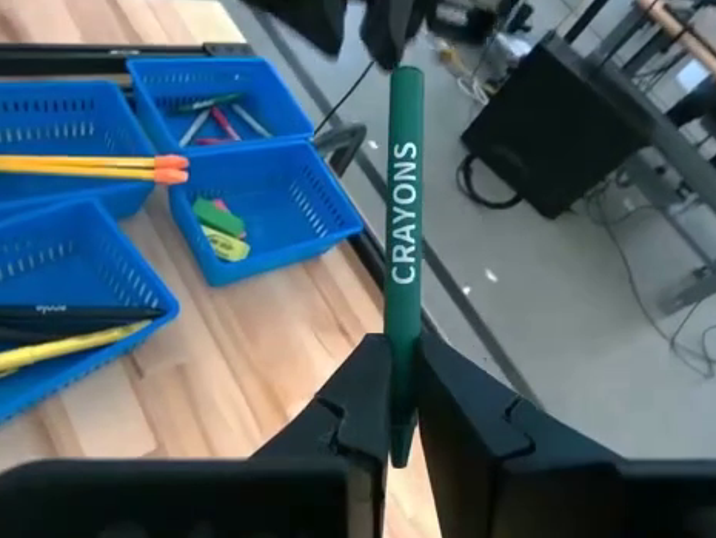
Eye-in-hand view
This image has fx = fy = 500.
<question>How far away from the viewer does the point at <119, 267> sit?</question>
<answer>364 millimetres.</answer>
<question>Which has the larger depth value, the point at <57, 125> or the point at <113, 33>?</question>
<answer>The point at <113, 33>.</answer>
<question>Please estimate how far the point at <57, 125> lies from the point at <153, 259>.</question>
<answer>140 millimetres.</answer>
<question>Where along the depth axis is the point at <374, 90>, counting from the camera?</question>
<answer>2317 millimetres.</answer>
<question>Camera-to-point at <324, 65> range?</question>
<answer>2260 millimetres.</answer>
